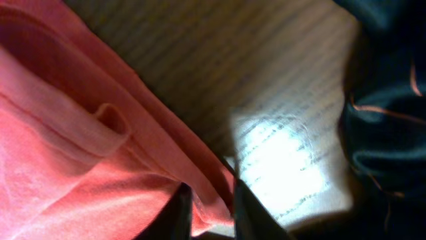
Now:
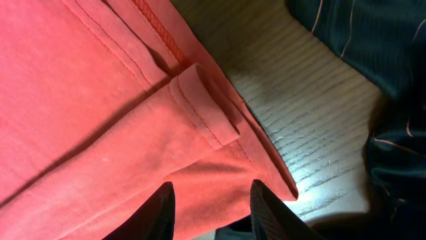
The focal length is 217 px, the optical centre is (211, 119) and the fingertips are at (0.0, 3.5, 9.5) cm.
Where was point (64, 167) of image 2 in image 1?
out of view
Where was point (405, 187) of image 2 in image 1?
[404, 175]
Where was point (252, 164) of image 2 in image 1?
[168, 173]
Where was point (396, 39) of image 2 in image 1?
out of view
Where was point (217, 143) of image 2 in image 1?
[89, 155]
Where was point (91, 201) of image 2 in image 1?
out of view
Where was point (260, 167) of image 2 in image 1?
[180, 177]
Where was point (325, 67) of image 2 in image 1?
out of view
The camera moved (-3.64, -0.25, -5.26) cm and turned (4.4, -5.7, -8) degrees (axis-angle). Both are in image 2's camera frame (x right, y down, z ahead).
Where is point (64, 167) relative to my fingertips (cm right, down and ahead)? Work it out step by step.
Same point in image 1: out of view, so can't triangulate
Depth by eye ≈ 16.5 cm
Right of the camera = (x − centre x) × depth ÷ focal length = (64 − 211) × 16.5 ÷ 217 = -11.2 cm
Down from the camera = (y − centre y) × depth ÷ focal length = (167 − 119) × 16.5 ÷ 217 = 3.6 cm
Offset = (right, down, depth) − fingertips = (-11.2, 3.6, 16.5) − (0.0, 3.5, 9.5) = (-11.2, 0.1, 7.0) cm
Is that point where the fingertips would close? no
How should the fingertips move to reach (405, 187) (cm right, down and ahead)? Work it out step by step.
Same point in image 1: (404, 175)
Lens distortion: small
Without the rotation = (404, 175) rotated by (-4.4, 5.7, 8) degrees = (441, 232)
Shift in y = 232 − 187 = 45 px
Pixels from centre = 232 − 119 = 113 px
Depth = (focal length × move down − pixels from centre × move ahead) ÷ shift = (217 × (-0.25) − 113 × (-5.26)) ÷ 45 = (-54.25 − (-594.38)) ÷ 45 = 540.13 ÷ 45 = 12.0 cm
Right of the camera ≈ 10.9 cm
Down from the camera ≈ 3.8 cm
Offset = (right, down, depth) − fingertips = (10.9, 3.8, 12.0) − (0.0, 3.5, 9.5) = (10.9, 0.3, 2.5) cm
Is that point where the fingertips would close? no
